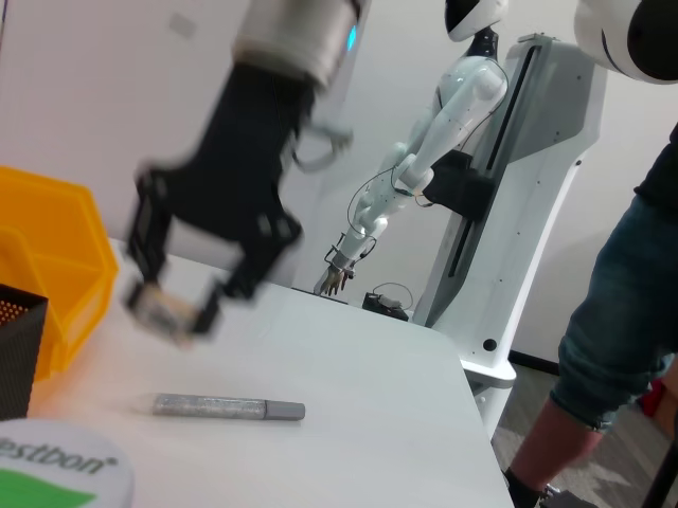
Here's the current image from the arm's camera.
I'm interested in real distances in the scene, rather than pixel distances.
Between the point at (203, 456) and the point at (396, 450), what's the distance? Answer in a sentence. The distance separating the point at (203, 456) and the point at (396, 450) is roughly 15.4cm.
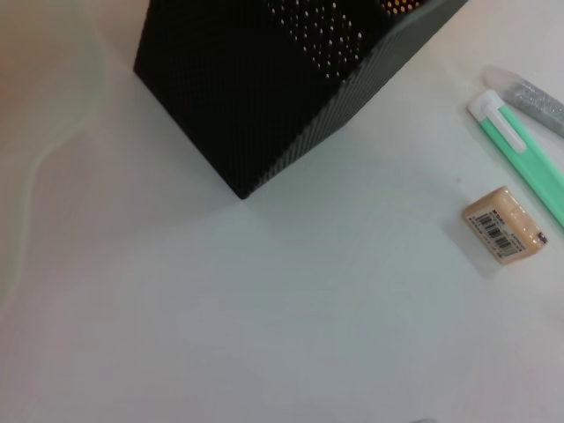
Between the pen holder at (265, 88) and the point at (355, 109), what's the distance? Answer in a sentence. The distance separating the pen holder at (265, 88) and the point at (355, 109) is roughly 7.1cm.
